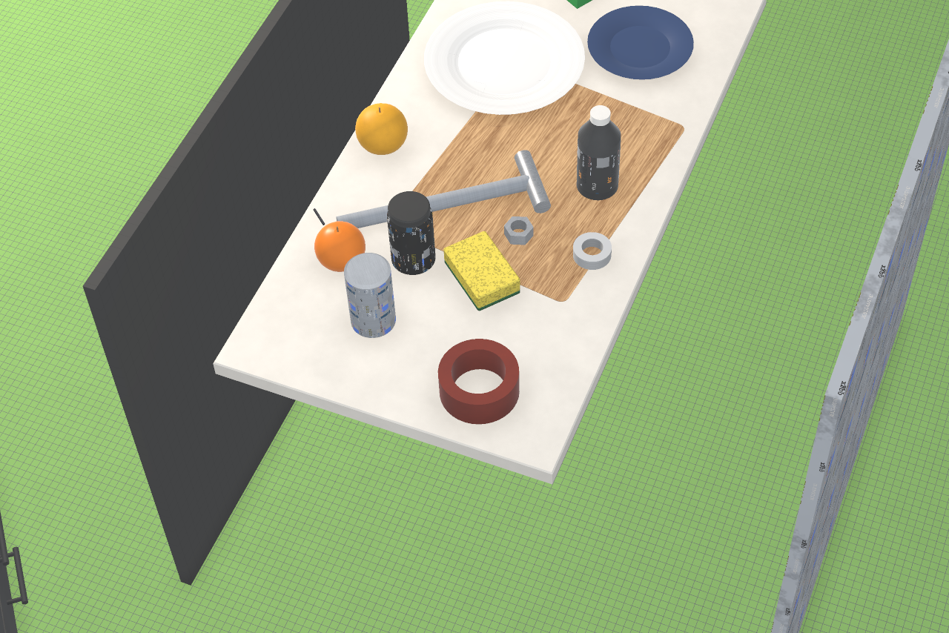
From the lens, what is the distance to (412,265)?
2.580 m

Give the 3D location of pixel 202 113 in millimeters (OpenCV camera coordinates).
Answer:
(-415, -311, 2674)

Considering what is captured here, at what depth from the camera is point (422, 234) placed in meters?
2.532

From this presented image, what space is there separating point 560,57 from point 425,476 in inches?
34.08

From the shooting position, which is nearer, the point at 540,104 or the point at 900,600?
the point at 540,104

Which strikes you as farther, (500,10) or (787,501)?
(787,501)

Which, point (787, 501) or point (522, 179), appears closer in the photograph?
point (522, 179)

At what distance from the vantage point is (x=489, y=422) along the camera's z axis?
2439 mm

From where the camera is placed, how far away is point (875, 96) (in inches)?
151.16

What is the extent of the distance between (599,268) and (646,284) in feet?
3.127

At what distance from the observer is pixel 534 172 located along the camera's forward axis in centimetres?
268.7

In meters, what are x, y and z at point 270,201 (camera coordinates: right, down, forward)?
(-0.347, -0.195, 2.984)

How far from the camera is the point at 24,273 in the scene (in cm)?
360.3

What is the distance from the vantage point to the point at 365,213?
2.647 m

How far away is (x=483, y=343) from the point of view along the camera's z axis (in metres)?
2.464

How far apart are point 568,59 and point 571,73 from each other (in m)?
0.035

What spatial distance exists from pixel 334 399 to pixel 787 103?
1.728 metres
